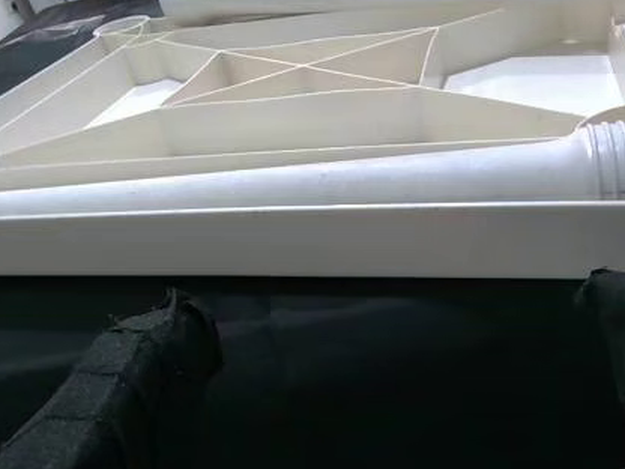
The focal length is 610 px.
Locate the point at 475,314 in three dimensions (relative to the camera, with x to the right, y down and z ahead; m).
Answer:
(0.062, 0.031, 0.228)

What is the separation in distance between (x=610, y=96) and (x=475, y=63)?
106 millimetres

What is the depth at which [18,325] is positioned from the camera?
11.28 inches

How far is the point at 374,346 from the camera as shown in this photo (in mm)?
235

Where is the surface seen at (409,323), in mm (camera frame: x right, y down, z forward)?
(38, 34, 233)

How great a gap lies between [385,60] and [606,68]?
5.34 inches

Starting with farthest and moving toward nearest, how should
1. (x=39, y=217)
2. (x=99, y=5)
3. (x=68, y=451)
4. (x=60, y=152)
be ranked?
(x=99, y=5) → (x=60, y=152) → (x=39, y=217) → (x=68, y=451)

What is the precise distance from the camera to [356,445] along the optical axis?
0.250m

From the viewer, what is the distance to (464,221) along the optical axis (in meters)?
0.210

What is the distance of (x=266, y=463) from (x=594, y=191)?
0.553 ft

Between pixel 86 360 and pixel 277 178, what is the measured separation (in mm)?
188

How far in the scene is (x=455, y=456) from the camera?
0.248m

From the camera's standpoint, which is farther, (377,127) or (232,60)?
(232,60)

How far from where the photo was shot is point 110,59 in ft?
1.695

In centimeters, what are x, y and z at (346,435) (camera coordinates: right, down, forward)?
(1.4, 8.2, 24.8)

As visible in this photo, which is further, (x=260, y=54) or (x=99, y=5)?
(x=99, y=5)

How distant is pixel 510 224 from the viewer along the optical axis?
0.204 meters

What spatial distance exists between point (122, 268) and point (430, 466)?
16.0 centimetres

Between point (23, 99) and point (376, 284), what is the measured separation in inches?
13.94

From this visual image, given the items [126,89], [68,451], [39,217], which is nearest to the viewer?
[68,451]

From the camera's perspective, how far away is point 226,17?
53.4cm

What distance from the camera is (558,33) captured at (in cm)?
40.0

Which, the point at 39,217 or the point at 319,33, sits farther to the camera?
the point at 319,33
